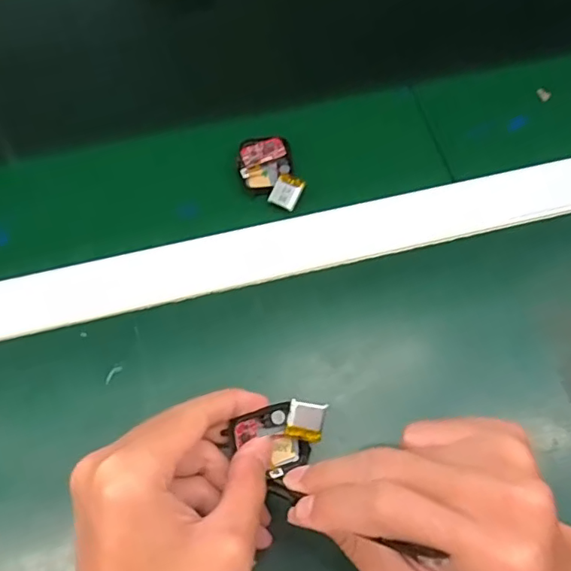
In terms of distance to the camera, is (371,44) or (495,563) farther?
(371,44)

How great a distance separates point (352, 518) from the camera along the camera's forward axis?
20.5cm

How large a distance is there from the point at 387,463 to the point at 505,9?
5.810 feet

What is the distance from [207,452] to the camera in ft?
0.906

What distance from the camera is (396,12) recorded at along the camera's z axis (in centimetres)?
133.8

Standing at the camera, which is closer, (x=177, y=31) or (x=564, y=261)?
(x=564, y=261)

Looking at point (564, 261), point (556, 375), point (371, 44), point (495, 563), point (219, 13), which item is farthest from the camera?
point (371, 44)

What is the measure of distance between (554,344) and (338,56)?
3.936 feet

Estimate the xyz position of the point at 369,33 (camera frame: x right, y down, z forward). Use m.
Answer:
(0.206, -0.626, 1.360)

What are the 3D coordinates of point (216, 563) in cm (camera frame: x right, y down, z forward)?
(-2.9, 11.4, 21.9)

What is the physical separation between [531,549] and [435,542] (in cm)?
3.3

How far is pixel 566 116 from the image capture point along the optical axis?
1.560ft

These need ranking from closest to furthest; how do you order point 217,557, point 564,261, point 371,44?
point 217,557, point 564,261, point 371,44

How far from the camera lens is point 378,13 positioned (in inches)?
52.21

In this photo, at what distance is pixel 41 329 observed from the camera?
0.403m

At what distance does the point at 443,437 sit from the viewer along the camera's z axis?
0.244 m

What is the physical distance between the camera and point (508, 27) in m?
1.662

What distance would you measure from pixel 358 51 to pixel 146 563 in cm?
139.0

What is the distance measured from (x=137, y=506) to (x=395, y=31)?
4.583 feet

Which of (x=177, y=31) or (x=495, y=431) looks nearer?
(x=495, y=431)

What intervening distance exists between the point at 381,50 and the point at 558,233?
3.825ft

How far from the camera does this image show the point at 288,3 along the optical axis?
1.141 metres

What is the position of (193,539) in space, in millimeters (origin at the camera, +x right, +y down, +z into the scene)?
(-38, 104, 220)
